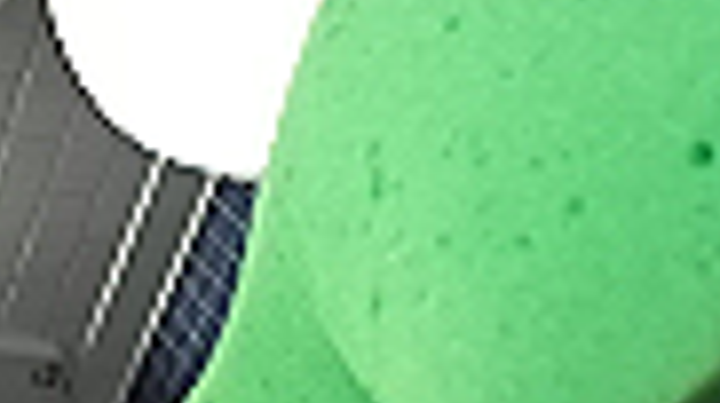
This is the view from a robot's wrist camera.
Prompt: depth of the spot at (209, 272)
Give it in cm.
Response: 116.3 cm

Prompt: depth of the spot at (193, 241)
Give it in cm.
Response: 120.6 cm

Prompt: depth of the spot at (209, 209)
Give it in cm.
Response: 118.0 cm

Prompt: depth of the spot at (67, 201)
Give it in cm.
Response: 103.5 cm

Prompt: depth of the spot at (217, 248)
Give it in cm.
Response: 115.6 cm

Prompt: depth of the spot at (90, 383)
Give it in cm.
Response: 123.8 cm

